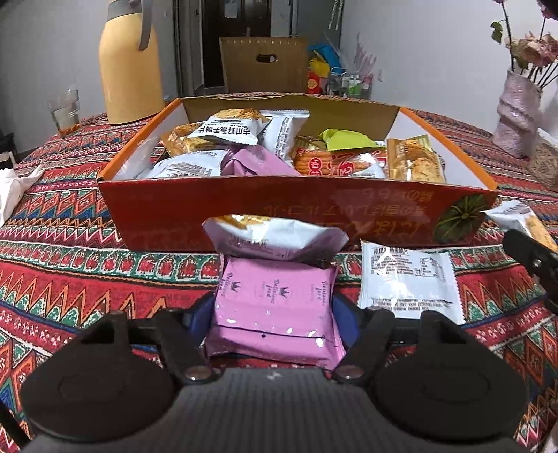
Operator: what's the real distance the surface at (182, 24) to the surface at (456, 266)
Measure in cm. Just the number.
Robot: 402.3
Operator: Measure how far the surface at (288, 433) and the surface at (174, 223) are from each other. Measure in cm. Just the number.
Robot: 15.8
Operator: Compute the depth of the surface at (174, 223) in camera coordinates. Measure in cm. Just the number.
Robot: 17.2
Operator: How far does the camera sit from the surface at (140, 205), in cm? Just the number.
Robot: 15.8
Operator: How far into the scene is the surface at (456, 266), counting from the camera, in cm? Just the number.
Robot: 18.9
Operator: What is the direct line distance between the surface at (183, 214) and the surface at (287, 136), in cm? Just the number.
Robot: 13.3
Operator: Which is further off, the surface at (287, 136) or the surface at (182, 24)?
Robot: surface at (182, 24)
